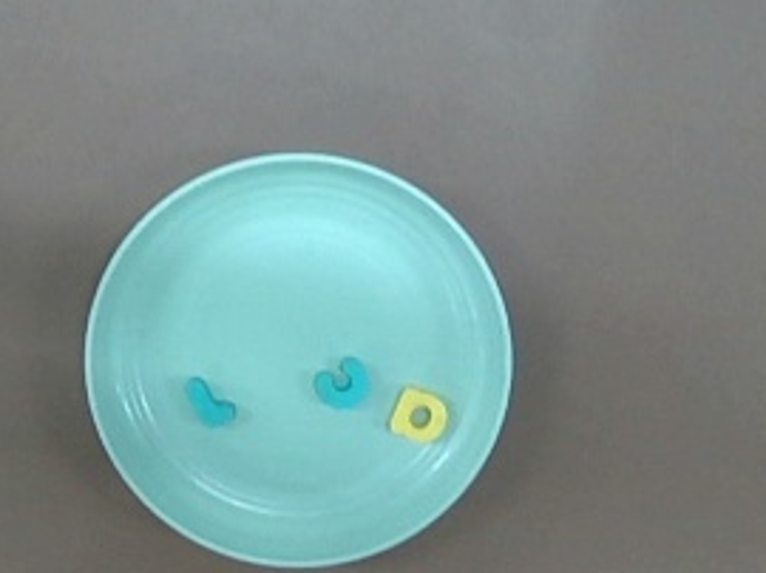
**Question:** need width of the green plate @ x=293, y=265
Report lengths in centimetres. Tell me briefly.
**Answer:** Maybe 19.8 cm.

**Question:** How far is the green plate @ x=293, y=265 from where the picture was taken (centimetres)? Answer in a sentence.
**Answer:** It's about 52.3 cm away.

